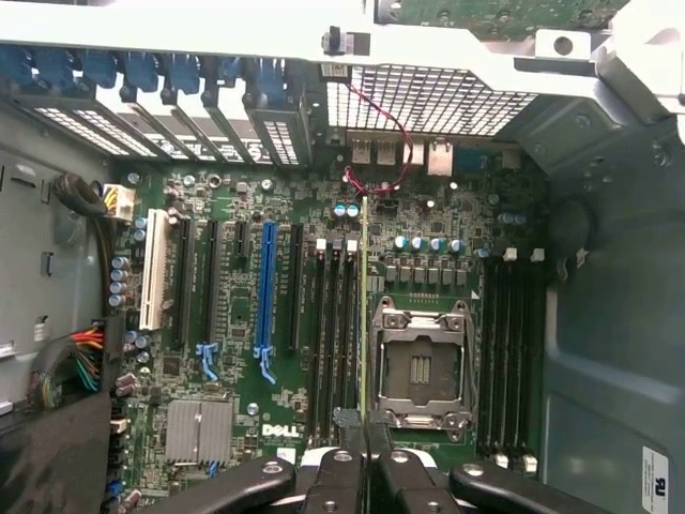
**Distance of point (111, 253) relative to point (123, 487)?
(a) 28 cm
(b) 17 cm**
(b) 17 cm

**Find the depth of point (210, 454).
(a) 15 cm
(b) 30 cm**
(b) 30 cm

**how far away is point (524, 140) from point (309, 130)
(a) 13 cm
(b) 4 cm
(c) 6 cm
(d) 9 cm**
(a) 13 cm

**I want to know how far point (480, 153) is from the camera.
(a) 207 cm
(b) 31 cm
(c) 109 cm
(d) 58 cm**
(b) 31 cm

**Tell me how far into the scene point (111, 253) sits, measured from the camera.
(a) 11 cm
(b) 18 cm
(c) 52 cm
(d) 31 cm**
(d) 31 cm

